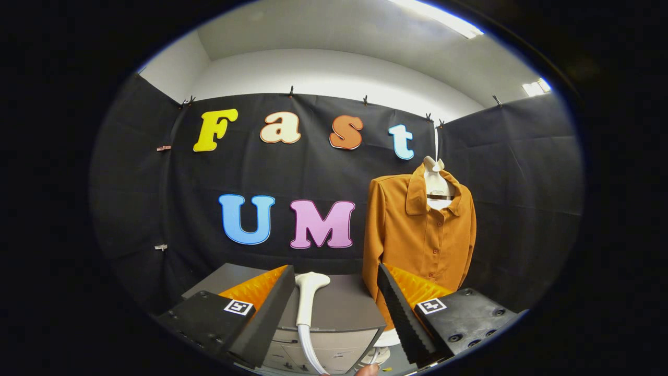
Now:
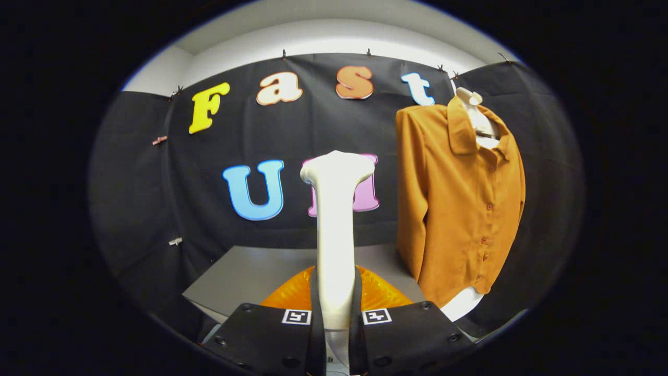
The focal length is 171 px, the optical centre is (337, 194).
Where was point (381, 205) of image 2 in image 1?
[354, 244]
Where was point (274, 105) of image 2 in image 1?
[274, 144]
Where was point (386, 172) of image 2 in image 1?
[361, 216]
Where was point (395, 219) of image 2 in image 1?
[362, 256]
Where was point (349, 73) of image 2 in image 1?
[343, 122]
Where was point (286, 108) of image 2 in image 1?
[284, 148]
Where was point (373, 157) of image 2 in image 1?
[351, 205]
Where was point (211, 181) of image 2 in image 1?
[206, 201]
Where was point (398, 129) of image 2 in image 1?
[370, 194]
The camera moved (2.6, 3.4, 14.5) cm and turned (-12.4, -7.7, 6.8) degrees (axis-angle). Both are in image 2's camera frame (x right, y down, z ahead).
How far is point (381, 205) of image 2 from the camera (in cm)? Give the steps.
Match in image 1: (354, 244)
Lens distortion: too large to triangulate
Depth by eye ~ 86.4 cm
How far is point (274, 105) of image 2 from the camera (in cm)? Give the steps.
Match in image 1: (274, 144)
Lens distortion: too large to triangulate
Depth by eye ~ 69.1 cm
